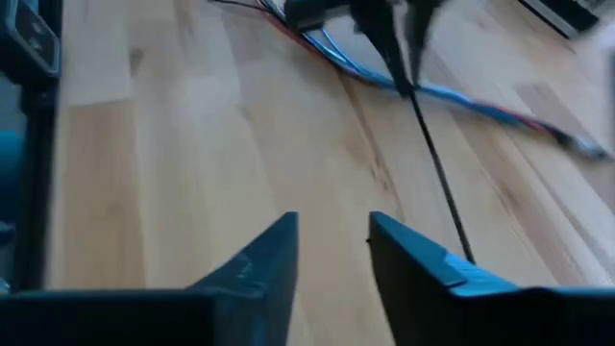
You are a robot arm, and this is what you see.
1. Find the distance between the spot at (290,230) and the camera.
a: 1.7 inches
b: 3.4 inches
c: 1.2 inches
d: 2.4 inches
b
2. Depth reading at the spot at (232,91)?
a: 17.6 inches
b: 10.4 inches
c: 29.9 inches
b
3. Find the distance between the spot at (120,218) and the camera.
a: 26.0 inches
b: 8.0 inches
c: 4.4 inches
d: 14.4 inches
b
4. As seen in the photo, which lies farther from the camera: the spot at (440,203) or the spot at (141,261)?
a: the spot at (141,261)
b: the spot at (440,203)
b
